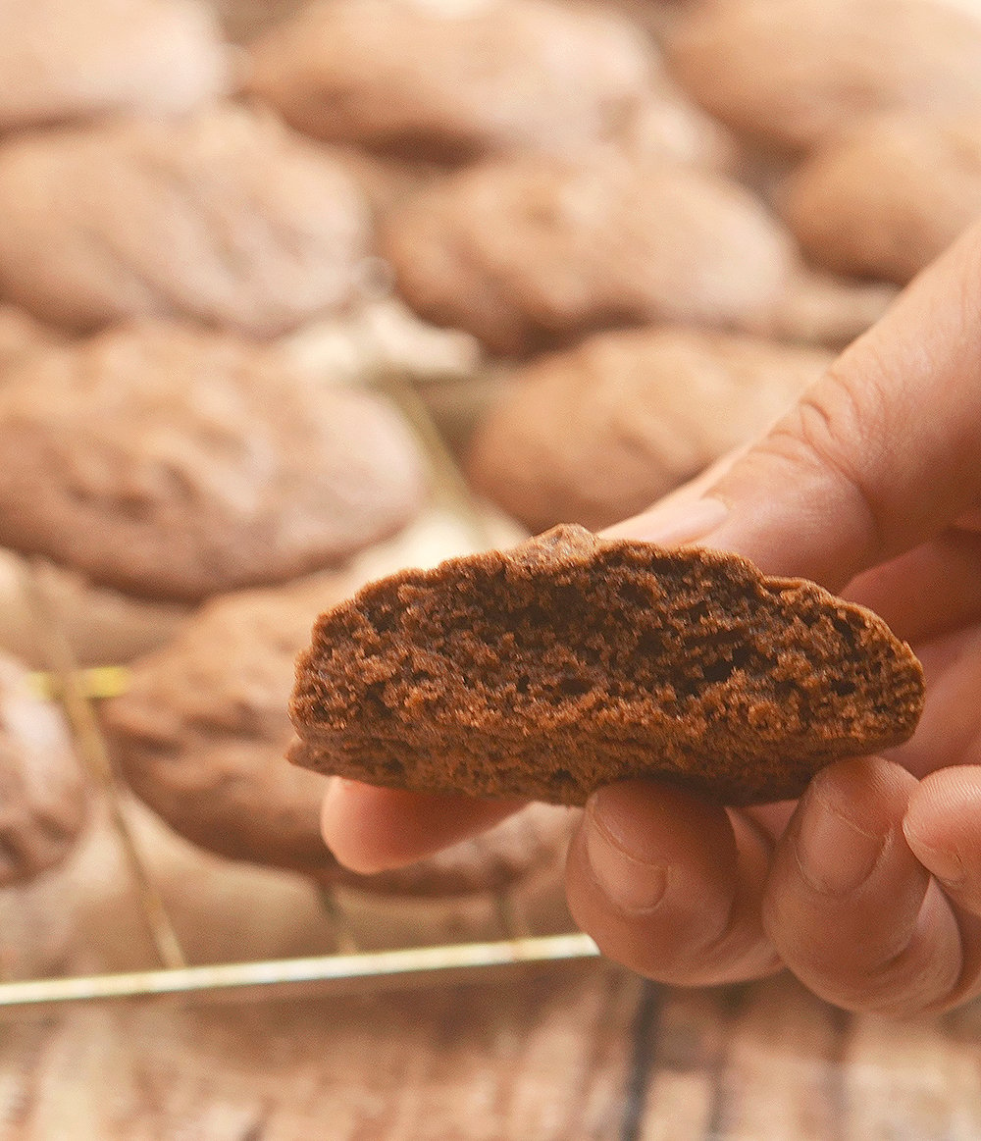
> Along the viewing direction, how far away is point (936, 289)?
~256 mm
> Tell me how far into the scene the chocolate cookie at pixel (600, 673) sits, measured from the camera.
~211 mm
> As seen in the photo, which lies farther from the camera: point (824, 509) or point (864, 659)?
point (824, 509)
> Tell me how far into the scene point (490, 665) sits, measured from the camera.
~212 mm
